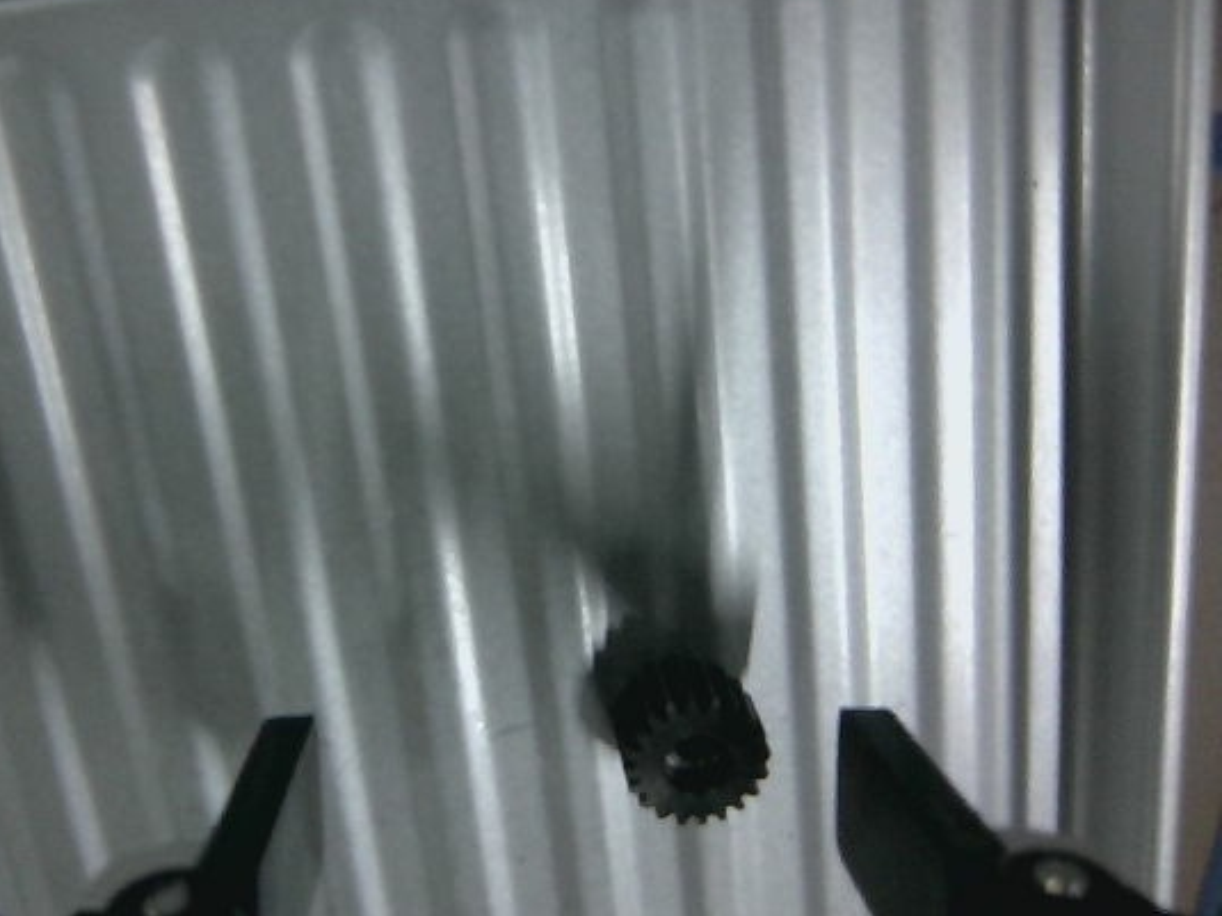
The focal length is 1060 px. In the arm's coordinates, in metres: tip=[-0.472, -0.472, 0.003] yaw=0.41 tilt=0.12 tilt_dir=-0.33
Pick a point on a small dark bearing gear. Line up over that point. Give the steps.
Small dark bearing gear: at (686, 725)
Spot straight below the gripper: (570, 743)
Offset right in the picture ~ 0.015 m
Offset up in the picture ~ 0.009 m
Picture right, in the arm's axes = (cos(yaw), sin(yaw)) = (cos(0.41), sin(0.41)) = (0.917, 0.399)
Picture up, in the arm's axes = (-sin(yaw), cos(yaw)) = (-0.399, 0.917)
Move = offset right * picture right + offset up * picture up = 0.015 * (0.917, 0.399) + 0.009 * (-0.399, 0.917) = (0.010, 0.014) m
New position = tip + move = (-0.472, -0.472) + (0.010, 0.014) = (-0.462, -0.458) m
Distance to move = sqrt(0.010**2 + 0.014**2) = 0.017 m
Lined up already (within 0.02 m)? 0.017 < 0.02, so yes
